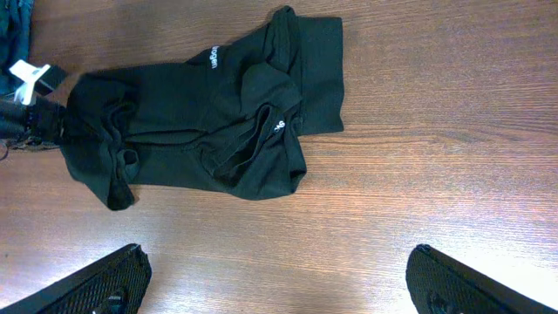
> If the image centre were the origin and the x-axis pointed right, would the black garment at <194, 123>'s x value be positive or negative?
Negative
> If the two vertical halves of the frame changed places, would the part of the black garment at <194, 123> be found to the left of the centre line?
No
